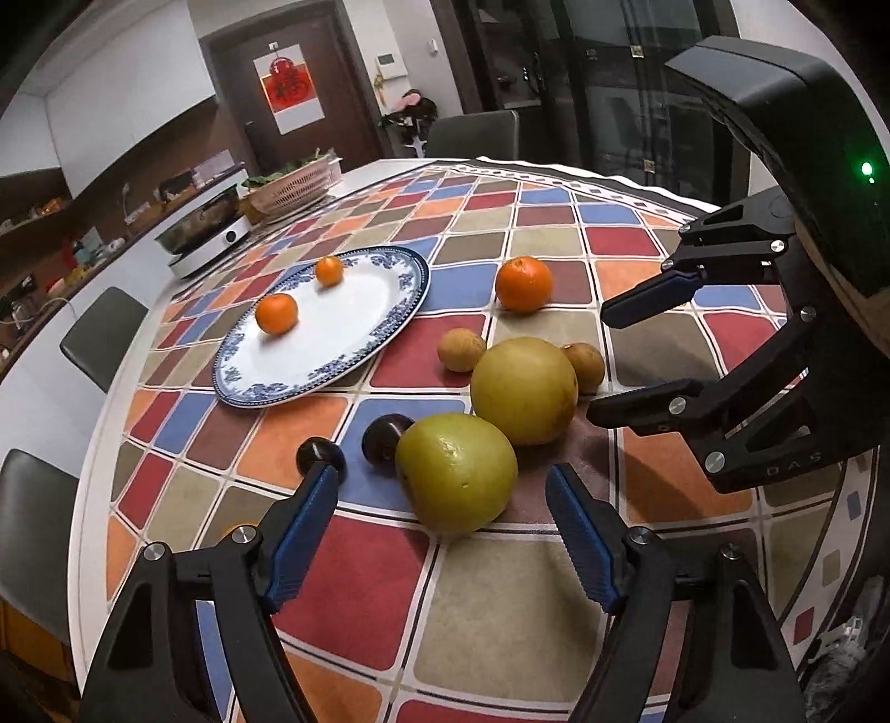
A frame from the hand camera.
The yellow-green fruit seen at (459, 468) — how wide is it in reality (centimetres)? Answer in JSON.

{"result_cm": 4.1}

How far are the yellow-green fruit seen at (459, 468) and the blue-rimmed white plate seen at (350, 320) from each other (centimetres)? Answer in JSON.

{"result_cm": 19.7}

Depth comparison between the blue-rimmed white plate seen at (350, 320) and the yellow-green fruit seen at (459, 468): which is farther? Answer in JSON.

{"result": "blue-rimmed white plate"}

